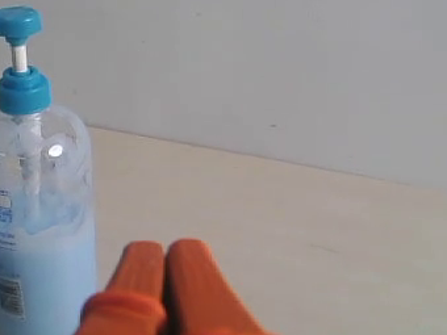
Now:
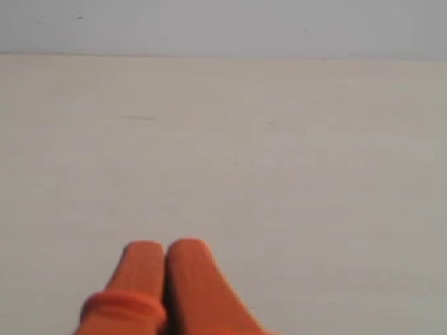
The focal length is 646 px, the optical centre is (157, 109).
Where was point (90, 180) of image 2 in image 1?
[267, 315]
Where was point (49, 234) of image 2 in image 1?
out of view
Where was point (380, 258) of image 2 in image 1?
out of view
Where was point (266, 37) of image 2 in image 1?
out of view
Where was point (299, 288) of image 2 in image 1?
out of view
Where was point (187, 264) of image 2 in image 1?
on the gripper
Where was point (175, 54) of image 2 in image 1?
[361, 175]
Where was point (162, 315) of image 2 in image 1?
on the gripper
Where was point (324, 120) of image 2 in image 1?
out of view
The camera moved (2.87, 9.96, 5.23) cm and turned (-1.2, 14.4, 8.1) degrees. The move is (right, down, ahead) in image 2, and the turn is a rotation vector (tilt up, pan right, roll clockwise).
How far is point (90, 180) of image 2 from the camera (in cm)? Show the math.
In image 1: (267, 315)
Lens distortion: small
With the camera's turn undone = (267, 315) rotated by (1.2, -14.4, -8.1) degrees = (130, 291)
Shift in y = 291 − 180 = 111 px
Pixels from centre = 291 − 109 = 182 px
Depth = (focal length × move down − pixels from centre × move ahead) ÷ shift = (646 × 9.96 − 182 × 5.23) ÷ 111 = (6434.16 − 951.86) ÷ 111 = 5482.3 ÷ 111 = 49.4 cm
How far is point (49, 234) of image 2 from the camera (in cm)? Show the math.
In image 1: out of view, so can't triangulate
Depth by eye ≈ 44.0 cm
